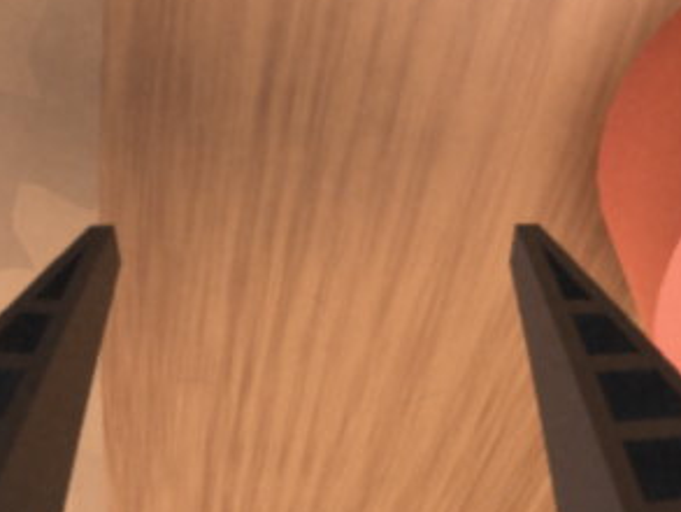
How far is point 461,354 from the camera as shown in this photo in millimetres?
220

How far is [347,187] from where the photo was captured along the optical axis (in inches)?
7.34

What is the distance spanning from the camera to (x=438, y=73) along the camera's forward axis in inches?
6.61

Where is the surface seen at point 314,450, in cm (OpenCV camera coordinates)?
(-0.8, 5.9, 24.7)

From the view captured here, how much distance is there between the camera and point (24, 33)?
0.165 metres

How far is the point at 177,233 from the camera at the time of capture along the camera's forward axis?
19.6 centimetres

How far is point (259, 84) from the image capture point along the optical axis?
0.170 m

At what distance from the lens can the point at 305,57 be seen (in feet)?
0.545

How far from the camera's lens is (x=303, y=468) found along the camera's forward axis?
253mm

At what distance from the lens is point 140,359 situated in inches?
8.81
